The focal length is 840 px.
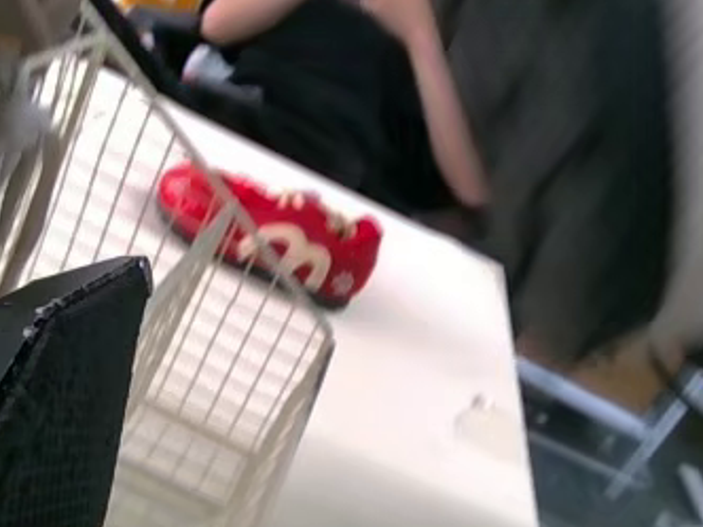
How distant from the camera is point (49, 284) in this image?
0.09 metres

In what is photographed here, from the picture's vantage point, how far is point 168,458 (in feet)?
1.29

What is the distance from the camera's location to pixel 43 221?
296mm

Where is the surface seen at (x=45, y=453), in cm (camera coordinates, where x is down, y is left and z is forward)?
(1.6, 2.6, 7.1)

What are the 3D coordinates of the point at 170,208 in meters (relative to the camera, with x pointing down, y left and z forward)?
(-0.037, 0.119, 0.550)

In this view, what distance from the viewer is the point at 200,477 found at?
393 mm

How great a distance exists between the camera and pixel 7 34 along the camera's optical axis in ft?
0.70

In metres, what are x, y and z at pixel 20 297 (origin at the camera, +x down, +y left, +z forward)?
(0.003, 0.031, 0.079)

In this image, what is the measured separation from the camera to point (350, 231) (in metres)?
0.58

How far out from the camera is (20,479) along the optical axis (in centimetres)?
6.6

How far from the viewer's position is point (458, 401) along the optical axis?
56.3 cm

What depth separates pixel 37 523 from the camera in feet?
0.23
